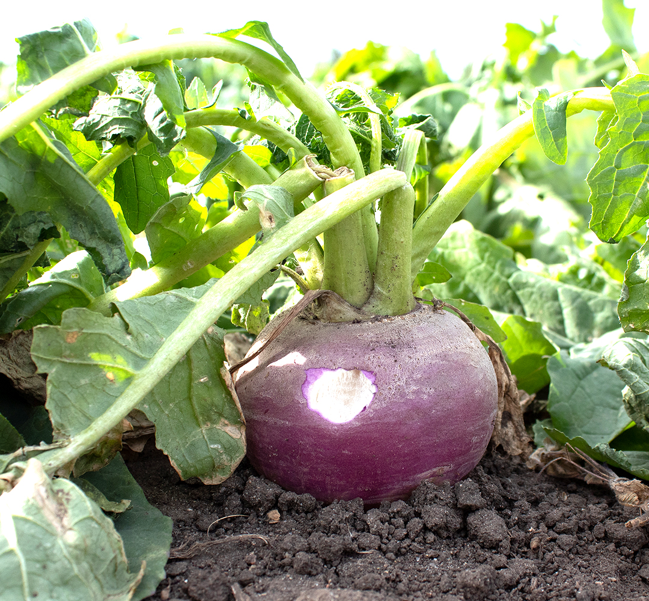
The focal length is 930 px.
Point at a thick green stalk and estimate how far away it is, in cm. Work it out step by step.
Location: (224, 301)
Opposite edges: (45, 467), (390, 169)
Span in the image = sqrt((390 - 45)^2 + (467 - 169)^2) = 456 px
Physical span ≈ 15.9 cm
Depth = focal length * physical span / span in the image = 930 * 15.9 / 456 = 32.4 cm
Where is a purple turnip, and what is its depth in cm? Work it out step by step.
Location: (368, 404)
Opposite edges: (246, 417), (497, 392)
Span in the image = sqrt((497 - 246)^2 + (417 - 392)^2) = 252 px
Physical span ≈ 10.1 cm
Depth = focal length * physical span / span in the image = 930 * 10.1 / 252 = 37.3 cm
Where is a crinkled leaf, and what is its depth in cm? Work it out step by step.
Location: (125, 356)
Opposite edges: (38, 327), (244, 440)
Span in the image = sqrt((244 - 38)^2 + (440 - 327)^2) = 235 px
Physical span ≈ 8.4 cm
Depth = focal length * physical span / span in the image = 930 * 8.4 / 235 = 33.2 cm
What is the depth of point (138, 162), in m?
0.391
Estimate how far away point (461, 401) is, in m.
0.375
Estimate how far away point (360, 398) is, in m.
0.366
